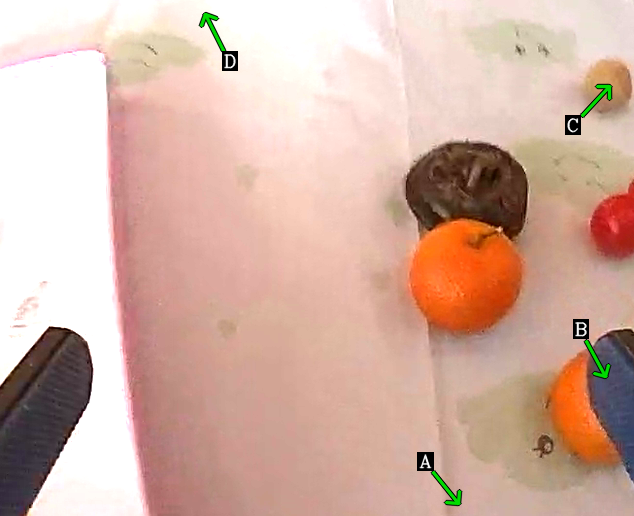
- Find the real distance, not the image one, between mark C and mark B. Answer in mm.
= 215
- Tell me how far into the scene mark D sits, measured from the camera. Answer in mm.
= 315
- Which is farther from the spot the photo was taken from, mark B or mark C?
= mark C
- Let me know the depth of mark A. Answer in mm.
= 178
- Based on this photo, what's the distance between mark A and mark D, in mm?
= 279
